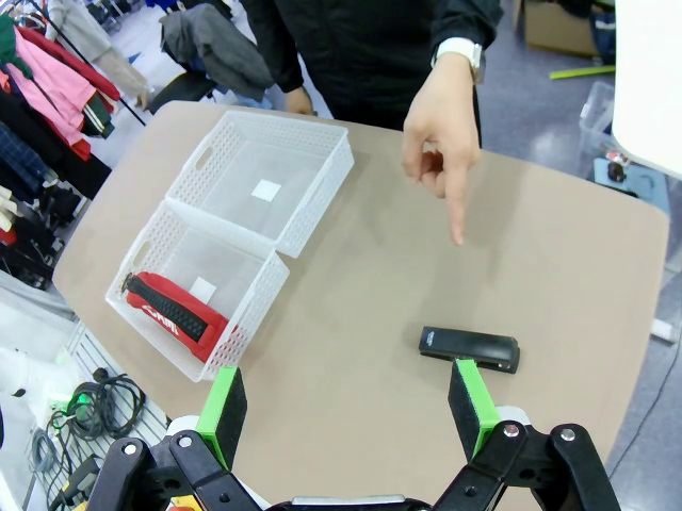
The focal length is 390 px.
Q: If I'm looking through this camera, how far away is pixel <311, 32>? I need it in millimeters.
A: 611 mm
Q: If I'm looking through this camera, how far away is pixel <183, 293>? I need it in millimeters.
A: 597 mm
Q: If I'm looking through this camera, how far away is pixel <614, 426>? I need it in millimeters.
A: 344 mm
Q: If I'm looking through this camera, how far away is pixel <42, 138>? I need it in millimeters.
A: 1402 mm
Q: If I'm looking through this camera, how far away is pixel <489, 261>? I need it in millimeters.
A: 485 mm
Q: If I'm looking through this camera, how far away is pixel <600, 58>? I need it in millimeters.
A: 1586 mm
